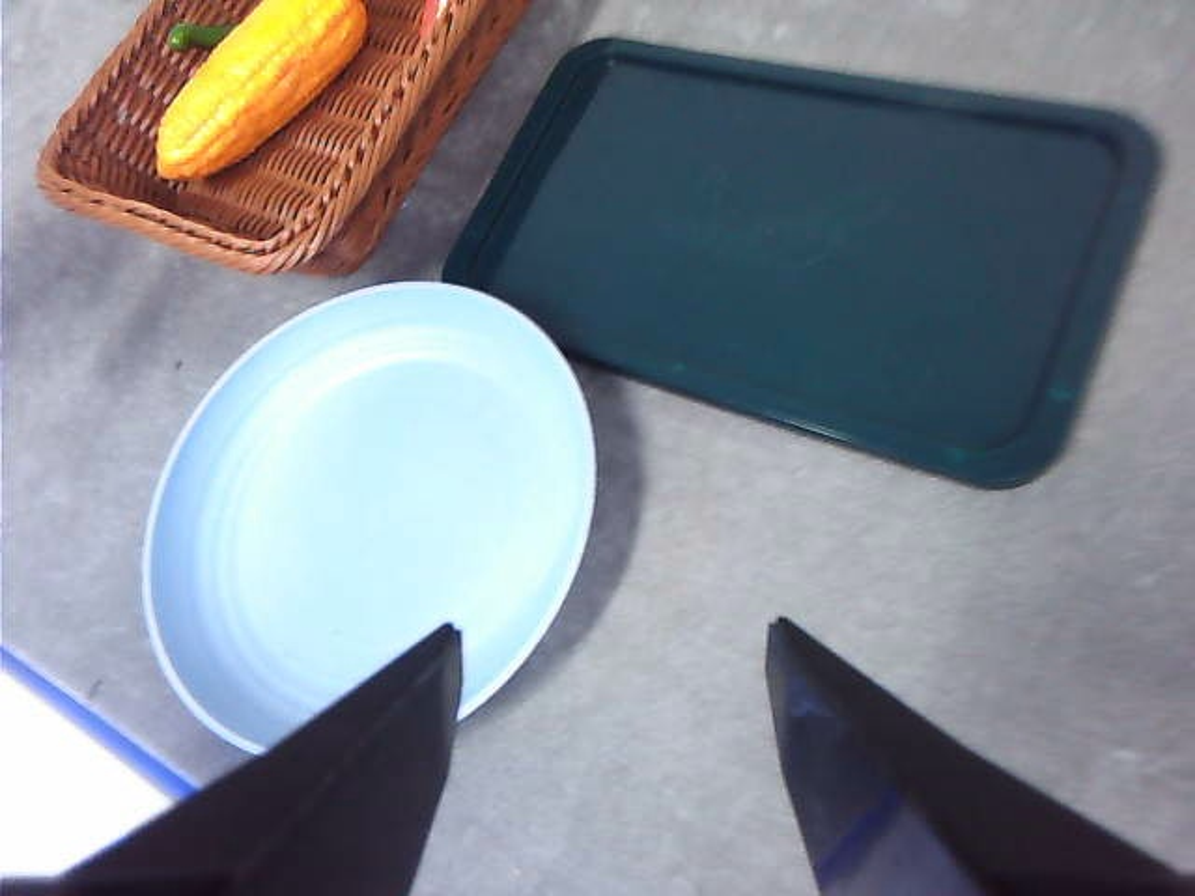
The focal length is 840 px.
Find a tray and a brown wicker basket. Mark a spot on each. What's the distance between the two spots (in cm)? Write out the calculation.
Tray: pixel (869, 262), depth ≈ 33.3 cm
Brown wicker basket: pixel (329, 215), depth ≈ 35.7 cm
Offset in the image plane ≈ 22.2 cm
Depth offset = 35.7 - 33.3 = 2.4 cm
Total distance = sqrt(offset in the image plane^2 + depth offset^2) = sqrt(22.2^2 + 2.4^2) = 22.3 cm
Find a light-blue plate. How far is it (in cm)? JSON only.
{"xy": [379, 480], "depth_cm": 36.5}
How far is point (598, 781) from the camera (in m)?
0.293
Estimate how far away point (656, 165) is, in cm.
38.2
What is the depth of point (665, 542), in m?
0.317
